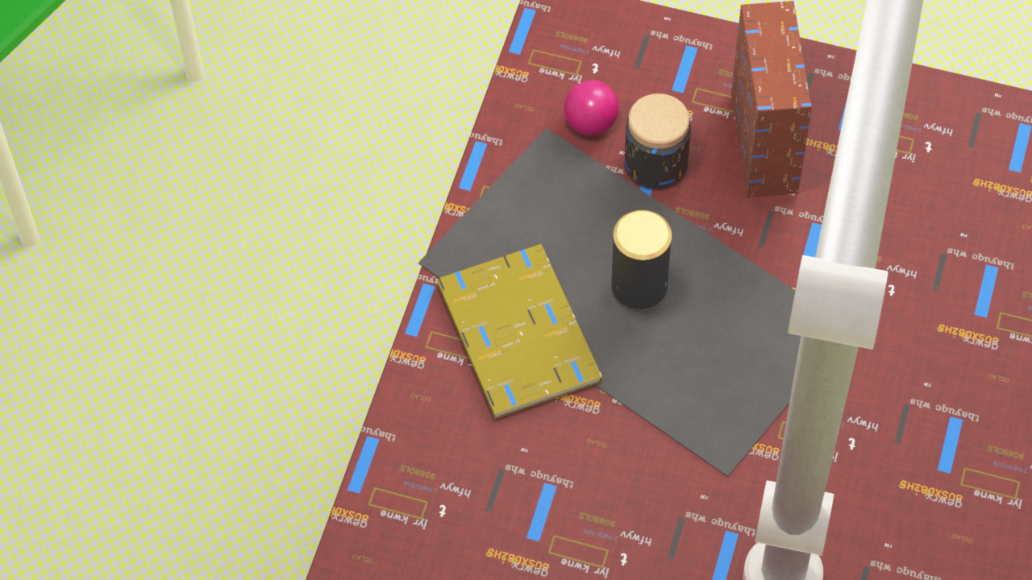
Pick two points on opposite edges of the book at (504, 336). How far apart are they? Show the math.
Actual span ≈ 13.2 cm
Endpoints: (467, 352), (570, 308)
Span in pixels = sqrt((570 - 467)^2 + (352 - 308)^2) = 112 px
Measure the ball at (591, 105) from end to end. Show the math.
Actual span ≈ 6.5 cm
Endpoints: (591, 80), (591, 134)
Span in pixels = 134 - 80 = 54 px
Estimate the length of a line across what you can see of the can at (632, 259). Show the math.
Actual span ≈ 6.5 cm
Endpoints: (612, 259), (669, 261)
Span in pixels = sqrt((669 - 612)^2 + (261 - 259)^2) = 57 px
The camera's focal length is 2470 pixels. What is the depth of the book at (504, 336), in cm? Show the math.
Distance from the camera = focal length * actual span / span in pixels = 2470 * 13.2 / 112 = 291.1 cm
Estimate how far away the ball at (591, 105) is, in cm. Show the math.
Distance from the camera = focal length * actual span / span in pixels = 2470 * 6.5 / 54 = 297.3 cm
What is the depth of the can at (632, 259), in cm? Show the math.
Distance from the camera = focal length * actual span / span in pixels = 2470 * 6.5 / 57 = 281.7 cm
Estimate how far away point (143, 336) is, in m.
3.66
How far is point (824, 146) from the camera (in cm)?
300.5
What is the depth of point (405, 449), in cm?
280.5
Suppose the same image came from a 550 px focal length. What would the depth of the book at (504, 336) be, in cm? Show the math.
Distance from the camera = focal length * actual span / span in pixels = 550 * 13.2 / 112 = 64.8 cm
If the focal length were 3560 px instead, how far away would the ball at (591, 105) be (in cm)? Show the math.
Distance from the camera = focal length * actual span / span in pixels = 3560 * 6.5 / 54 = 428.5 cm
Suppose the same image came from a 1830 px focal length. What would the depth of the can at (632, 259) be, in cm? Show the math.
Distance from the camera = focal length * actual span / span in pixels = 1830 * 6.5 / 57 = 208.7 cm
